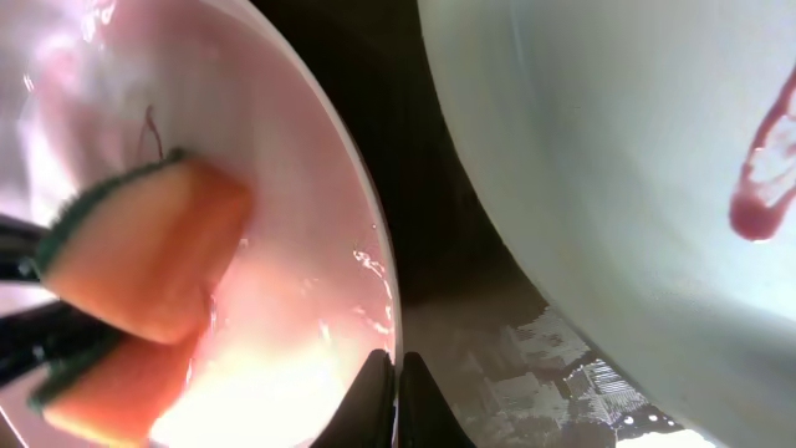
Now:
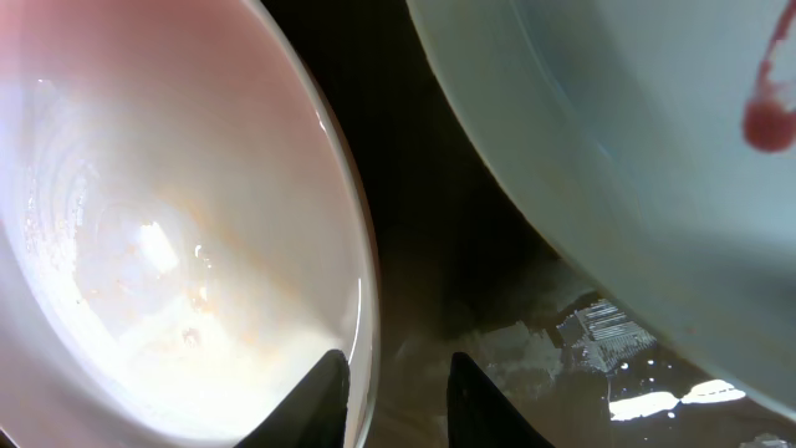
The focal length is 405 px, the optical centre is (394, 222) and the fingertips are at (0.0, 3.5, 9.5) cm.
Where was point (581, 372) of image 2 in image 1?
[587, 423]
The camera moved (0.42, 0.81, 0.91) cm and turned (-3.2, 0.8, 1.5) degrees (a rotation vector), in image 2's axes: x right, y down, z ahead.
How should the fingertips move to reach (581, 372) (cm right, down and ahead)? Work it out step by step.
Match in image 1: (587, 423)
Lens distortion: small
Corrected for the turn = (587, 423) rotated by (3.2, -0.8, -1.5) degrees = (580, 390)
Parallax in y = 390 - 372 = 18 px
Pixels from centre = 390 - 222 = 168 px
Depth = (focal length * move down - pixels from centre * move ahead) / parallax = (405 * 0.81 - 168 * 0.91) / 18 = (328.05 - 152.88) / 18 = 175.17 / 18 = 9.7 cm
Right of the camera = (x - centre x) * depth / focal length = (581 - 394) * 9.7 / 405 = 4.5 cm
Down from the camera = (y - centre y) * depth / focal length = (372 - 222) * 9.7 / 405 = 3.6 cm
From the fingertips = (right, down, depth) - fingertips = (4.5, 3.6, 9.7) - (0.0, 3.5, 9.5) = (4.5, 0.1, 0.2) cm
Would the fingertips close on that exact spot? maybe
